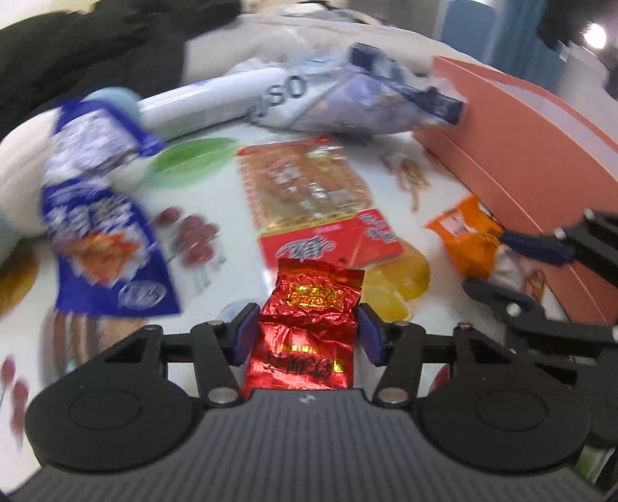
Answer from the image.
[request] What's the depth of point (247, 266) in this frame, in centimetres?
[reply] roughly 19.0 cm
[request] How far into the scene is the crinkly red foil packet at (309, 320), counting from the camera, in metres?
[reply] roughly 0.144 m
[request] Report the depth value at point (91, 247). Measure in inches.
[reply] roughly 5.4 in
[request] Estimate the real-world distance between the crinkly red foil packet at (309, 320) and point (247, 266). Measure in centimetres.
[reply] roughly 6.7 cm
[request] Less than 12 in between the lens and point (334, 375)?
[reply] yep
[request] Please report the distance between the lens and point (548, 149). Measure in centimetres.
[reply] roughly 16.9 cm
